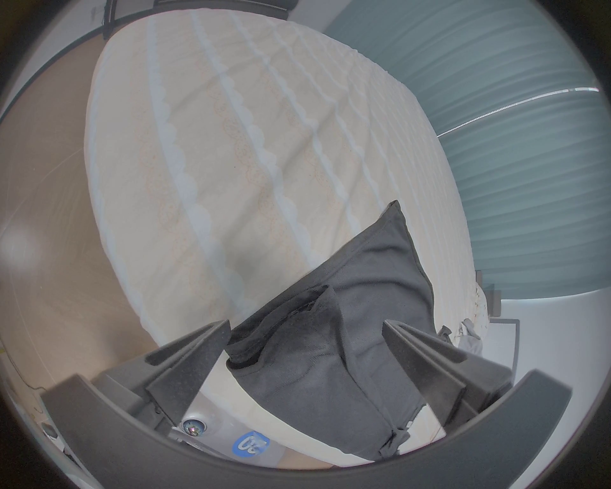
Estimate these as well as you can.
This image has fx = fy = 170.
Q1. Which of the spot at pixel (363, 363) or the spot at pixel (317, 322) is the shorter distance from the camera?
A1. spot at pixel (317, 322)

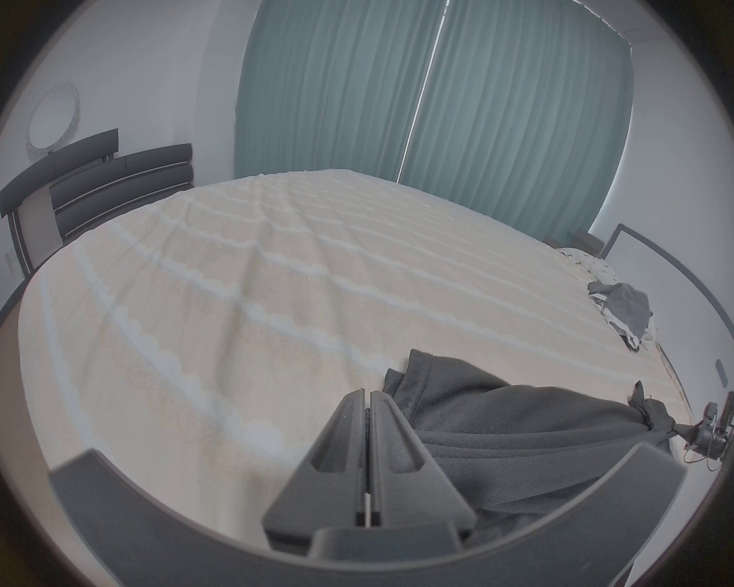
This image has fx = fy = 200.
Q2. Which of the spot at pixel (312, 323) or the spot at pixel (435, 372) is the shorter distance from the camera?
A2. spot at pixel (435, 372)

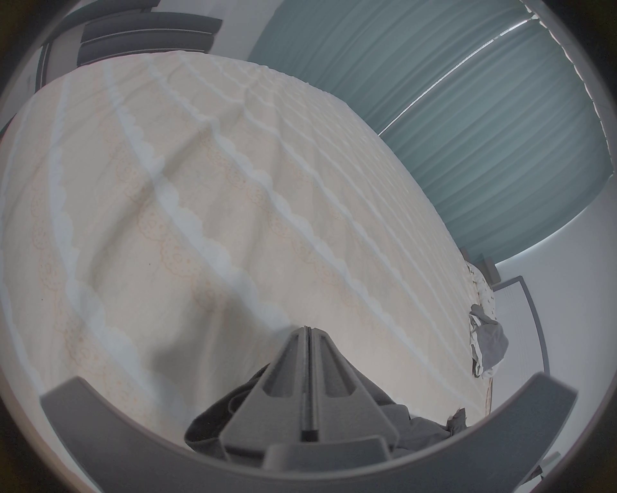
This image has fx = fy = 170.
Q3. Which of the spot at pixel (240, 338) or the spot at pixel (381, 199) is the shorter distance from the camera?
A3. spot at pixel (240, 338)

